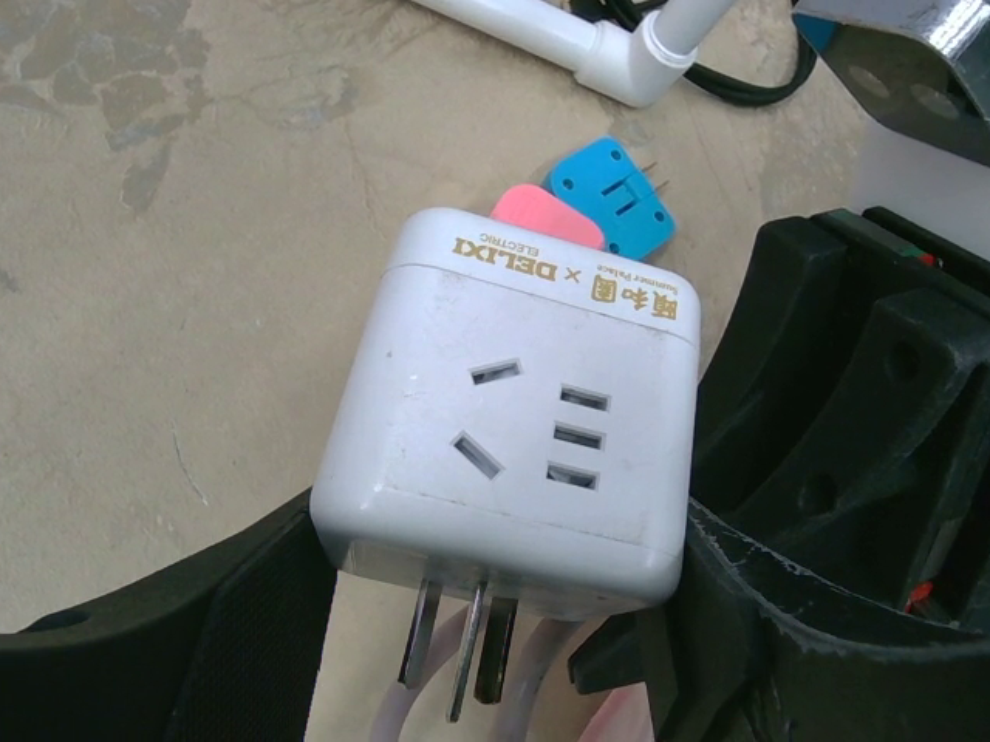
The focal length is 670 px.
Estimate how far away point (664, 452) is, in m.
0.101
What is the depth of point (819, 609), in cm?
7.3
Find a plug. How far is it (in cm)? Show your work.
Pixel: (596, 178)
Edges: (571, 155), (661, 244)
Span in pixels = √((661 - 571)² + (244 - 155)²) = 127 px
True span ≈ 6.6 cm
Depth = focal length · true span / span in pixels = 670 · 6.6 / 127 = 34.8 cm
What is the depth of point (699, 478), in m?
0.174
